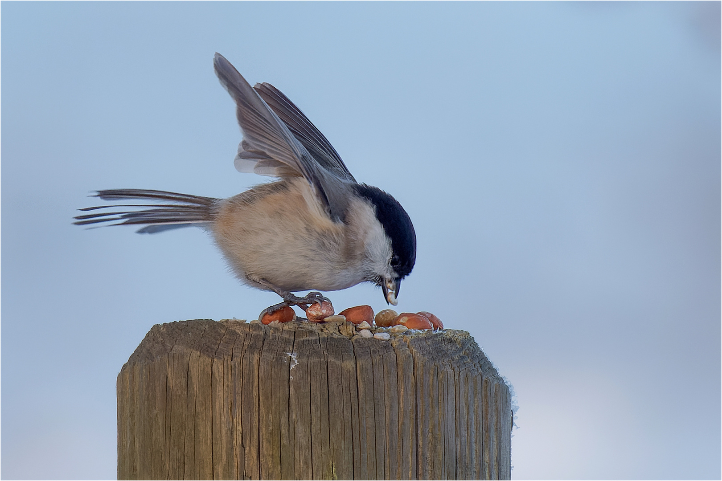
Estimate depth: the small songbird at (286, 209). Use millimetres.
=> Around 286 mm
